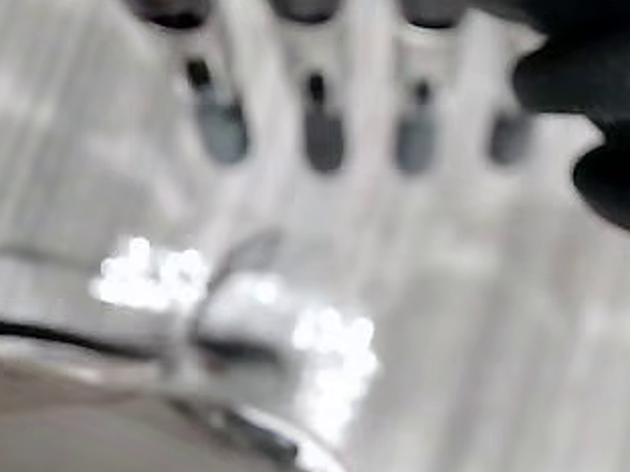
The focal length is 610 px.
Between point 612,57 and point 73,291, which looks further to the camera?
point 73,291

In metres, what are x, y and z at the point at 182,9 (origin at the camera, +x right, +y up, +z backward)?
(-0.027, 0.046, -0.130)

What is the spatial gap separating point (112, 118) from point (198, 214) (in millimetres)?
119

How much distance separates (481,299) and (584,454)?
199 millimetres

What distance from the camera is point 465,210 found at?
605mm

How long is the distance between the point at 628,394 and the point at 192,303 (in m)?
0.457

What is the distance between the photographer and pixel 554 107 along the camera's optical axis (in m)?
0.069

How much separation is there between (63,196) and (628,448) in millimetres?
618

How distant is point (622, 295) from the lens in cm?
62.1

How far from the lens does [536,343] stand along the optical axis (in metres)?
0.606

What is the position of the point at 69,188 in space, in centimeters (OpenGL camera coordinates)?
(-22.4, 4.2, -58.0)

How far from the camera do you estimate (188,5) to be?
0.128 meters

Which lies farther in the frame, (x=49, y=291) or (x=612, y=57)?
(x=49, y=291)

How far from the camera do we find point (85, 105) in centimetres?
59.0

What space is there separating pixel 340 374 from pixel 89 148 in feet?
1.033

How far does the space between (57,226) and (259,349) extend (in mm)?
215

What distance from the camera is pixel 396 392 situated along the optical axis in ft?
1.938

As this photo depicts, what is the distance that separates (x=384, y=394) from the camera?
589 millimetres

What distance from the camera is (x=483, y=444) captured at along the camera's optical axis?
59.5 centimetres

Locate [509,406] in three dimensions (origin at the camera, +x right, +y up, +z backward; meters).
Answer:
(0.197, -0.172, -0.598)
